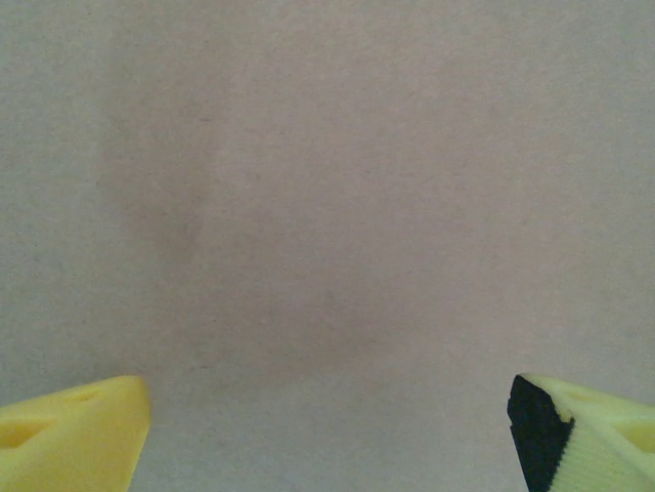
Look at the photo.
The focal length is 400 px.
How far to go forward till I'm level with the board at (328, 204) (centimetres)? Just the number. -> 4.3
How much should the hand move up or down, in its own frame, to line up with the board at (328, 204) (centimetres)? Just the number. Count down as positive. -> -3.2
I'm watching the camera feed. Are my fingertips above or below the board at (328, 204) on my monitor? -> below
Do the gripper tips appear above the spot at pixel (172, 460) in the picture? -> yes
